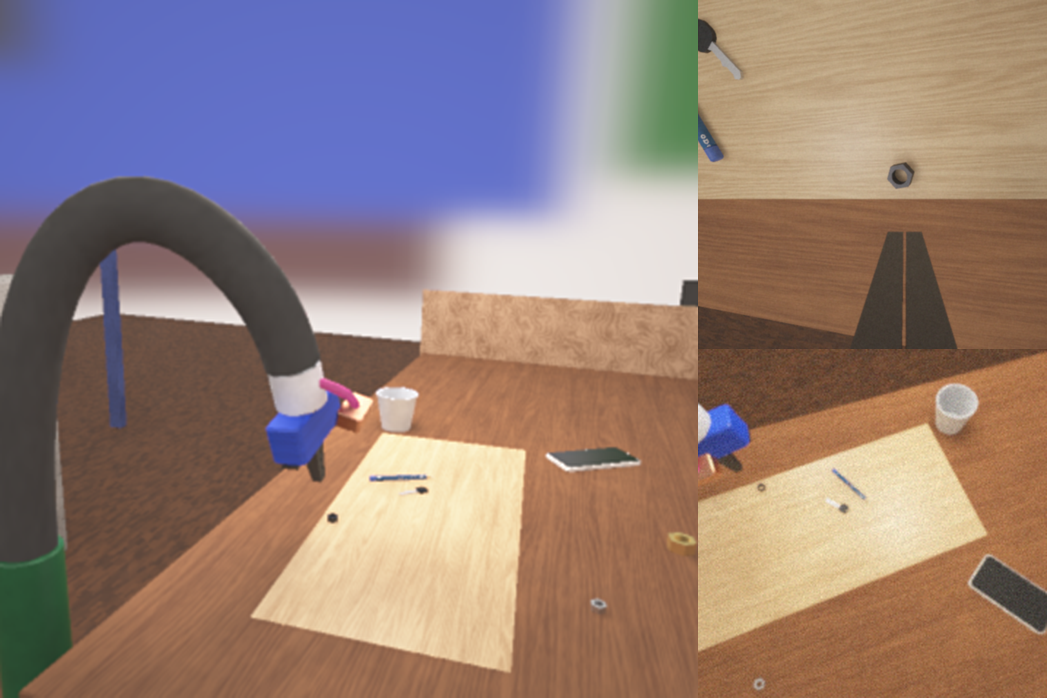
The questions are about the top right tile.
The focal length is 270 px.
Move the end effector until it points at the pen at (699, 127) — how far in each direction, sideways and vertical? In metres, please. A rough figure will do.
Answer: Correction is 0.16 metres left and 0.03 metres up.
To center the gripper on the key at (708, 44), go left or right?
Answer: Should be left.
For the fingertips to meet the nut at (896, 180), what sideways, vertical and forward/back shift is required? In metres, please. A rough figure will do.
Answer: The fingertips need to go 0.01 metres left, 0.00 metres up and 0.07 metres forward.
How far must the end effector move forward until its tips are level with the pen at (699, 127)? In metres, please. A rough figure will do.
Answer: 0.11 metres from the fingertips.
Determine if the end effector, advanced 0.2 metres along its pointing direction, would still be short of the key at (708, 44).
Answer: No.
